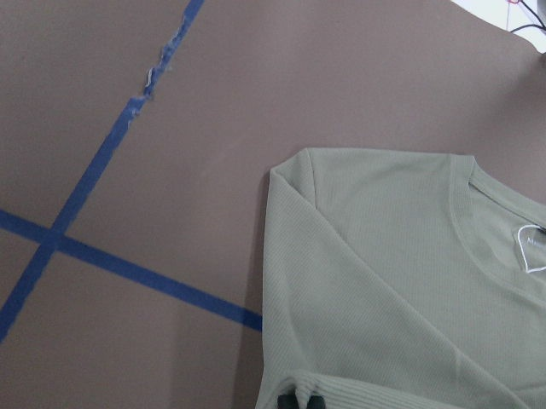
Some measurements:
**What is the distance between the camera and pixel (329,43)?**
0.369 m

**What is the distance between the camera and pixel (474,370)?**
0.288 m

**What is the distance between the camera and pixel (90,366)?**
0.226 m

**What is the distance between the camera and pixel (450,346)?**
0.287 m

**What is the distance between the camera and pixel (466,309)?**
0.315 m

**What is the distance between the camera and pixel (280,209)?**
0.295 m

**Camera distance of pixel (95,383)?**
0.224 m

